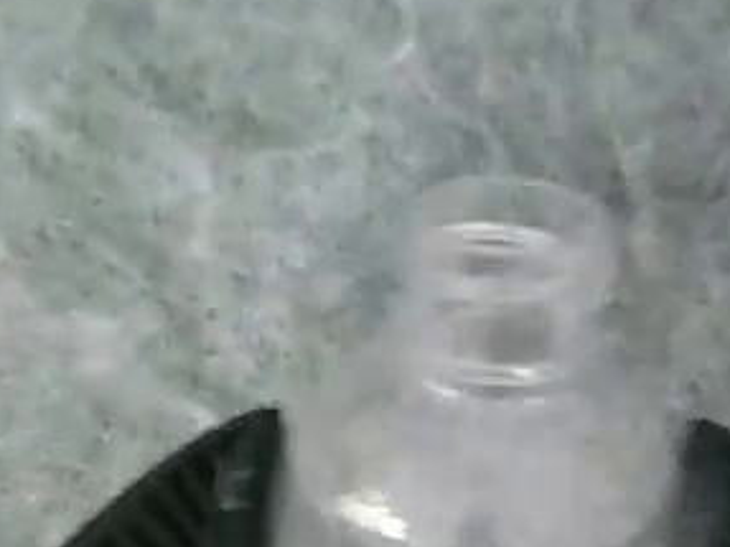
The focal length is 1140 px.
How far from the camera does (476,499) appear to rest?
12.4cm

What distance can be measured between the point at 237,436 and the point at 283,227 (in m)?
0.02

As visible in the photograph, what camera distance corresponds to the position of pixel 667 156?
117mm

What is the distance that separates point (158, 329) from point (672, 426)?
59 mm

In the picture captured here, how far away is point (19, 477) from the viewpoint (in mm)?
146

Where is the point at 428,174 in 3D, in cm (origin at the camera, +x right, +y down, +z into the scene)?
(0.7, -1.1, 12.1)

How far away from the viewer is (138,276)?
0.431 feet

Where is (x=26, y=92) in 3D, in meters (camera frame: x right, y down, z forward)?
(-0.035, -0.019, 0.124)

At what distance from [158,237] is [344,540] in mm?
39

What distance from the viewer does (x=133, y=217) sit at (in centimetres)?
12.8

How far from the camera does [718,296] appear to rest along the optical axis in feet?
0.41

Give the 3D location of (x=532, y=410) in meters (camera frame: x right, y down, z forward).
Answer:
(0.018, 0.015, 0.122)

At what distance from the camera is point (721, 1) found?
10.9cm

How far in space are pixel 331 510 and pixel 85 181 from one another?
4.5 cm

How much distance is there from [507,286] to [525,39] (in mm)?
25

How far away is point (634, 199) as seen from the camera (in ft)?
0.39

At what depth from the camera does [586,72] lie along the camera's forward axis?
114mm
